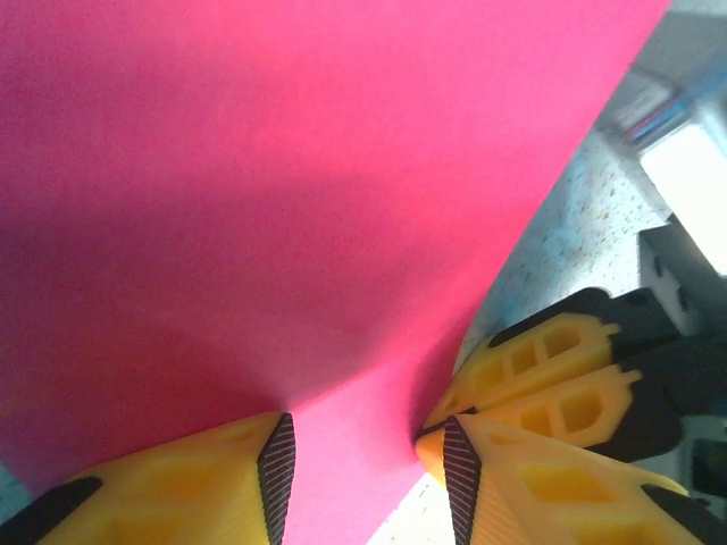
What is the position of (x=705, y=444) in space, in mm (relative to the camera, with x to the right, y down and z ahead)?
(78, 39, 100)

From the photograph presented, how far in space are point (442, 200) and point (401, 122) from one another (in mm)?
22

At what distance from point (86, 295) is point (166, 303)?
0.035 ft

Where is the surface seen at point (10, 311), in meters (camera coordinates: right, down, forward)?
(-0.044, 0.005, 0.055)

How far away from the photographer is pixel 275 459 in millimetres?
78

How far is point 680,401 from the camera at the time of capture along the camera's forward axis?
90 millimetres

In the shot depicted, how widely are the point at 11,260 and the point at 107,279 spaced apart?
1.1cm

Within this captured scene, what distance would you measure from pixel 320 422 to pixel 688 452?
0.08 m

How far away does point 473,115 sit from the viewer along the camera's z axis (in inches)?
3.67

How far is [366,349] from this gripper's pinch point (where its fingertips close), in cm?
1.8

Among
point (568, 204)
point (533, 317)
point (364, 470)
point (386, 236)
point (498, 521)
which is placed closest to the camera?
point (498, 521)

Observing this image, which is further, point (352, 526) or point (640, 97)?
point (352, 526)

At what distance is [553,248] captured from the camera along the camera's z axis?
0.17m

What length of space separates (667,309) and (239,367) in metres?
0.11

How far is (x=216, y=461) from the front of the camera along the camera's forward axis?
0.07 metres

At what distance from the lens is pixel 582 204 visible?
0.580 feet

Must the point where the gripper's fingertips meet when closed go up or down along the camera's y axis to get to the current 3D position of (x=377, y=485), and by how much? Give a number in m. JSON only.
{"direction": "down", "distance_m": 0.026}

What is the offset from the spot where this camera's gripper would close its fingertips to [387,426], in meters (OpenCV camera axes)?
(0.005, 0.007, 0.026)

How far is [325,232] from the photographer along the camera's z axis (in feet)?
0.26

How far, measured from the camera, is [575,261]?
186mm

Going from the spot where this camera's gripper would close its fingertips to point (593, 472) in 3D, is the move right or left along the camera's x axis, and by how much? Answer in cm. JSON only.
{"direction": "right", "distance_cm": 3.3}

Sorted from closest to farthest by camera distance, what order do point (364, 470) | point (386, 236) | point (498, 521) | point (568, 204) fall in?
1. point (498, 521)
2. point (386, 236)
3. point (364, 470)
4. point (568, 204)

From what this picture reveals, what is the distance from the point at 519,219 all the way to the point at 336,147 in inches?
2.83

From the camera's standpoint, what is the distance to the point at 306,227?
0.254 ft

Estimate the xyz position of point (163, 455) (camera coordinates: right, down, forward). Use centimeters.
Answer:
(-3.2, 2.9, 6.9)

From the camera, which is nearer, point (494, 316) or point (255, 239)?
point (255, 239)
